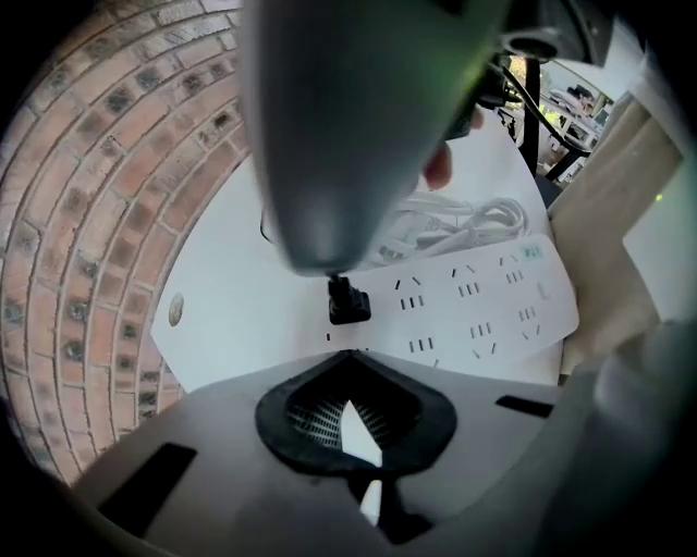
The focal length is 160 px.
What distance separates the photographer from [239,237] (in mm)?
211

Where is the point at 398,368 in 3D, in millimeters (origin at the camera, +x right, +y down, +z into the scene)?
(26, 52, 81)

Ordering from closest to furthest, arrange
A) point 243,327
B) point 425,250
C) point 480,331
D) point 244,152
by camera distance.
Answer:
point 480,331
point 425,250
point 243,327
point 244,152

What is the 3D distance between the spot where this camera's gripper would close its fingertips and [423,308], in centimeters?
5.5

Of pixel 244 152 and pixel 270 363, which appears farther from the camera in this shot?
pixel 244 152

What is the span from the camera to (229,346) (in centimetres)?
15.3

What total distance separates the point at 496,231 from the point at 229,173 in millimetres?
500

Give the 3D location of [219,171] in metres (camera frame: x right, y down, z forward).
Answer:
(-0.294, -0.233, 0.277)

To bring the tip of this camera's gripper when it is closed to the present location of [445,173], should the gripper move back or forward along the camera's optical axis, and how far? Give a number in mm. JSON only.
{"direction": "back", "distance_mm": 51}

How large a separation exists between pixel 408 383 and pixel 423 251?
0.340 feet

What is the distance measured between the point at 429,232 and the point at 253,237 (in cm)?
21.5

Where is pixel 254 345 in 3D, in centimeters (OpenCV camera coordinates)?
(-9.9, 7.4, 14.9)

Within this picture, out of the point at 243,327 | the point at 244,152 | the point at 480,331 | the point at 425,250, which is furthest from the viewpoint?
the point at 244,152

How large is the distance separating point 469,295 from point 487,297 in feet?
0.05

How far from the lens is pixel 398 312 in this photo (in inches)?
4.69

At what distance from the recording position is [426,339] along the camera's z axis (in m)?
0.11

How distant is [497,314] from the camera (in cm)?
10.2

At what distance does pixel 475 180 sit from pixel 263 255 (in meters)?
0.29

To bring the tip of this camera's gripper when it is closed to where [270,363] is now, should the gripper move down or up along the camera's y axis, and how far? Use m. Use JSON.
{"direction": "down", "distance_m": 0.034}

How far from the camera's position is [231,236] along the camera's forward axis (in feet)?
0.71

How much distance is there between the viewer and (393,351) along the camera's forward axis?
0.11m

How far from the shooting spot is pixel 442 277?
120 mm

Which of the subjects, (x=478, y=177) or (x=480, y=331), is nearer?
(x=480, y=331)

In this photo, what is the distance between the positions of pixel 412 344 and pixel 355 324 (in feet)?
0.15

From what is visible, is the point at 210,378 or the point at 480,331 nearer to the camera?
the point at 480,331

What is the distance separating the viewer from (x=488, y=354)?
9.7 centimetres

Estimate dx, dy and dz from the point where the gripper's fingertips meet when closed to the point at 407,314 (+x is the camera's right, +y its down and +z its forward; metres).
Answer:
(0.035, -0.023, 0.007)
